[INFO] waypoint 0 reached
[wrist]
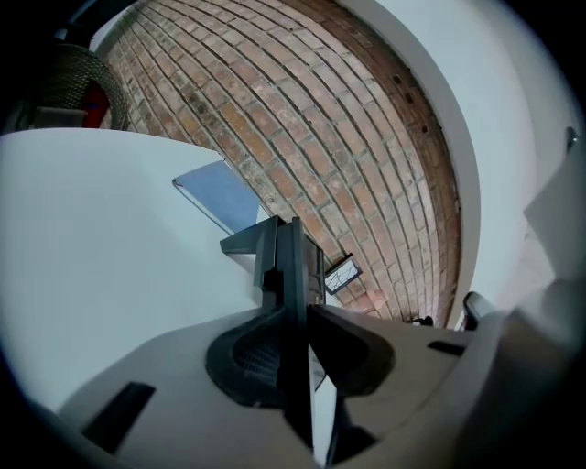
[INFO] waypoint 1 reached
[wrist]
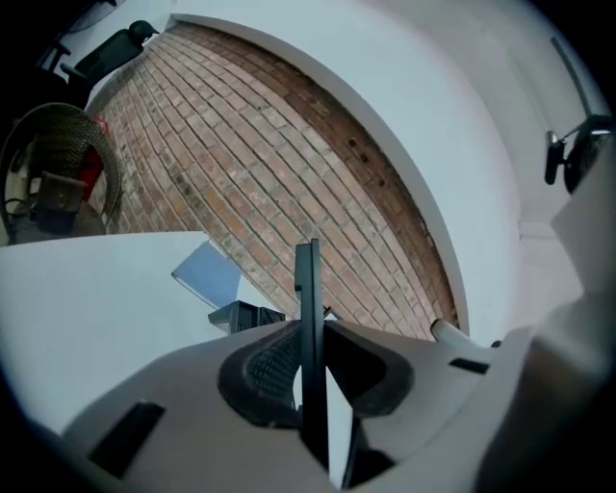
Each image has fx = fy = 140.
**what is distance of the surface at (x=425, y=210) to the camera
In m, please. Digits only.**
0.476

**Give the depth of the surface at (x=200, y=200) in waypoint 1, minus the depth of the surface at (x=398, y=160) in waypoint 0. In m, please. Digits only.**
0.074

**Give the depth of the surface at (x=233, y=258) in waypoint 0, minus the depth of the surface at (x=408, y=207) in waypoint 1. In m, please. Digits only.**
-0.367

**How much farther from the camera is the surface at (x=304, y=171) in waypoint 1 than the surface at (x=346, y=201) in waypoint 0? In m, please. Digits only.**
0.071

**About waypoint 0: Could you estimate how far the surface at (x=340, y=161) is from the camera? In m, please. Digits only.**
0.358

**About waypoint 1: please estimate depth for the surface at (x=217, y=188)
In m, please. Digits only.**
0.430

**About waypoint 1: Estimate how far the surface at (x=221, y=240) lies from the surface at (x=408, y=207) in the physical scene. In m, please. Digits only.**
0.750

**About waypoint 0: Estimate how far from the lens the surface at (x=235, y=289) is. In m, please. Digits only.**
0.151

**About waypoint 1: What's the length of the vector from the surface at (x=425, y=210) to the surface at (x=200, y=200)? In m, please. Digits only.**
0.844

